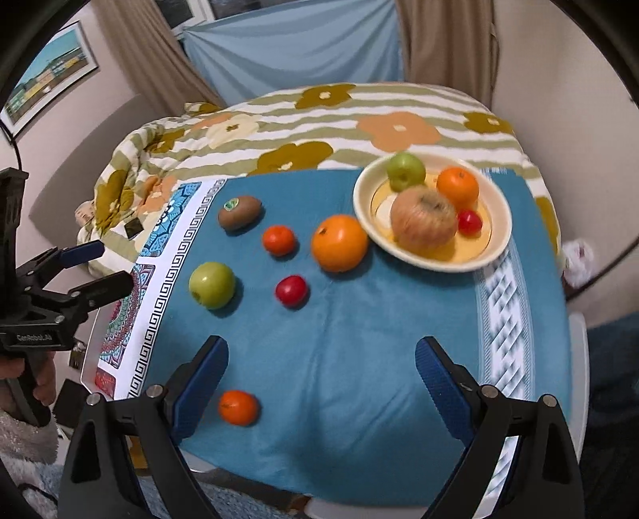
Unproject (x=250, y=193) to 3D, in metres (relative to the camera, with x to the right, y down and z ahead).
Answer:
(-0.114, -0.130, 0.376)

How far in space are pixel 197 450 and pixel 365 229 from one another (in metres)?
0.306

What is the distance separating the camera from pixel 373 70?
1072 mm

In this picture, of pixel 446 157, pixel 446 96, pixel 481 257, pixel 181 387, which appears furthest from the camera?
pixel 446 96

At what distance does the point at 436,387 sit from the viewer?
0.086 metres

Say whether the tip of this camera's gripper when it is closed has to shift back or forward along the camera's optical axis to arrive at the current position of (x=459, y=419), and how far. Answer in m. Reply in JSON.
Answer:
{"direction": "back", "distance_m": 0.065}

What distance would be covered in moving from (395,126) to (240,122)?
2.254ft

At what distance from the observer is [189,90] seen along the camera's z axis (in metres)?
1.143

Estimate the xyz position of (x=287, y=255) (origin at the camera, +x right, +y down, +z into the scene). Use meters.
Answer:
(-0.040, -0.021, 0.296)

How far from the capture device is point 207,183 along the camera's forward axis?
42.5 centimetres

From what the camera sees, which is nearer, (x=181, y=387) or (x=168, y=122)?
(x=181, y=387)

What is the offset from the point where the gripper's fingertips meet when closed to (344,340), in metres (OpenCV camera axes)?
(0.022, 0.030, 0.103)

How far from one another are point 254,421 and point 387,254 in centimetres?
22.9

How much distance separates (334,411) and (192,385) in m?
0.163

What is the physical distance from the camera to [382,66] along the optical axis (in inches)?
40.92

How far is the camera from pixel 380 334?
228 millimetres

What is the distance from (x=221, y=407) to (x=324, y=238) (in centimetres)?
19.2

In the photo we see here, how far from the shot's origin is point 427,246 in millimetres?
215

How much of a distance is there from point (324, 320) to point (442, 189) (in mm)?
213

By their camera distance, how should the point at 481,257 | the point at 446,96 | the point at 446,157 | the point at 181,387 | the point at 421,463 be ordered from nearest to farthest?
the point at 181,387
the point at 421,463
the point at 481,257
the point at 446,157
the point at 446,96

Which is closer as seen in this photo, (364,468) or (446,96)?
(364,468)

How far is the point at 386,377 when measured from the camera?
20.6 cm

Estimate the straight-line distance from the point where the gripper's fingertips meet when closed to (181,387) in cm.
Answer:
7.8

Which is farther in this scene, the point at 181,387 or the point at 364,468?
the point at 364,468

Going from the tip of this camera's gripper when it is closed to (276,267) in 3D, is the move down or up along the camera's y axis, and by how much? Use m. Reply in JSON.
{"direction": "up", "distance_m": 0.043}

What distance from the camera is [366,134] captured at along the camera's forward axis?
0.709 m

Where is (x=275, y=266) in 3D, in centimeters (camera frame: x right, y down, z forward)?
(-5.4, -0.8, 29.1)
